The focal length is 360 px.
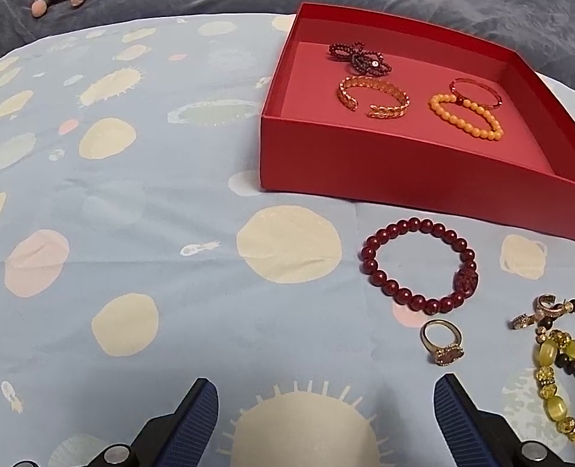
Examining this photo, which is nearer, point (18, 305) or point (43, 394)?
point (43, 394)

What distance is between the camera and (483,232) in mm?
199

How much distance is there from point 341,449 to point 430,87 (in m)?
0.316

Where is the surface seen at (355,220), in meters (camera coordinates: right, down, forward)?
(0.037, -0.008, 0.199)

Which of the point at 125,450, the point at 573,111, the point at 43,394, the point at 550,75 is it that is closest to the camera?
the point at 125,450

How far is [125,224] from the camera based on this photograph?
0.629 feet

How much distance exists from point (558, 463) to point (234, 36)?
432 millimetres

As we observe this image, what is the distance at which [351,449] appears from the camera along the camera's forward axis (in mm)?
125

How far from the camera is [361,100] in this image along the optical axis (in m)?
0.281

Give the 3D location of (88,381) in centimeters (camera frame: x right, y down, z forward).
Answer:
(-9.3, 6.3, 13.7)

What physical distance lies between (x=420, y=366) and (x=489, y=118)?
246 mm

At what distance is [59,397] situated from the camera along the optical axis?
0.429 ft

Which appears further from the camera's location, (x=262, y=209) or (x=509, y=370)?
(x=262, y=209)

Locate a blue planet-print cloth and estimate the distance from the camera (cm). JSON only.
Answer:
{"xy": [88, 254], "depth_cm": 17.8}

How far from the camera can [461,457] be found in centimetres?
7.8

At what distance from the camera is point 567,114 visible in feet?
0.751

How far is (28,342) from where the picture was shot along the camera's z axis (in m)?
0.145

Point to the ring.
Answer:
(443,344)

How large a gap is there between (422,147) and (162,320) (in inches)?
5.94
